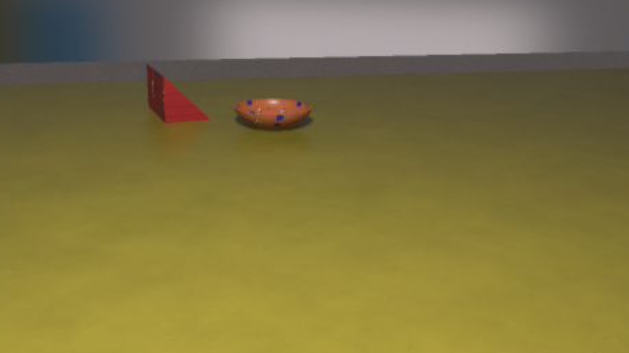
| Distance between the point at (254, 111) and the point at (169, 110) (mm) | 107 |
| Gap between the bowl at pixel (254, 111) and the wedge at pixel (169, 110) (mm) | 42 |
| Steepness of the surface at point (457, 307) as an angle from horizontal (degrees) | 0 |
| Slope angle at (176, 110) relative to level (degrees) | 90 |
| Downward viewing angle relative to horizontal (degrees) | 18 |
